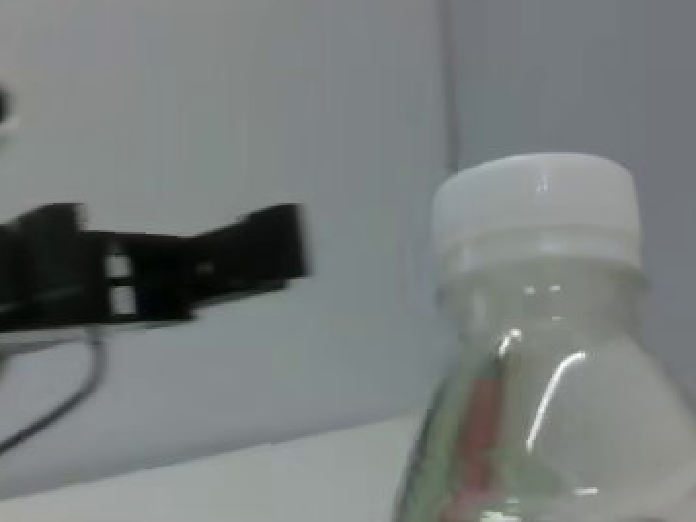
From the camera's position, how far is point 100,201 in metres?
0.84

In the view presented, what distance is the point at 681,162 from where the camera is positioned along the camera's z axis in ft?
2.22

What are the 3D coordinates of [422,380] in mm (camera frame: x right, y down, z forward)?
(61, 100, 981)

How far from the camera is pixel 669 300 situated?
708 millimetres

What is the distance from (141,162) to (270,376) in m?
0.20

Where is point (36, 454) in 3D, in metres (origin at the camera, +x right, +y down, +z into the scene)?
(-0.228, 0.142, 0.851)

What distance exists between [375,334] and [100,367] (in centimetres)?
22.6

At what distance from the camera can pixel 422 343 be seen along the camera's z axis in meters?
0.97

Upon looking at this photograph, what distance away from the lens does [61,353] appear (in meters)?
0.85

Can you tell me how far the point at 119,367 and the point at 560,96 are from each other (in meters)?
0.37

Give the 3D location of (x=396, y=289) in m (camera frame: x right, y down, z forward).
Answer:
(0.039, 0.023, 0.956)

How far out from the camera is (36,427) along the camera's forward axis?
2.773 feet

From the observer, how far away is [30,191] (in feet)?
2.69

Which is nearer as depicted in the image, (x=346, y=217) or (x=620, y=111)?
(x=620, y=111)

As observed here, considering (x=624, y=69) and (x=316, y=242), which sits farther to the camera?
(x=316, y=242)

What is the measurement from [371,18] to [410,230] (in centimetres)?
17.0

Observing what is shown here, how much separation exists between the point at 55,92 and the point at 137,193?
0.09m

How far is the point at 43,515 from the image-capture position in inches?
30.82

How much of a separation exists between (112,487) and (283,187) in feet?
0.84

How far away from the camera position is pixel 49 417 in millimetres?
849

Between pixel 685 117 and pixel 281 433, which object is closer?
pixel 685 117
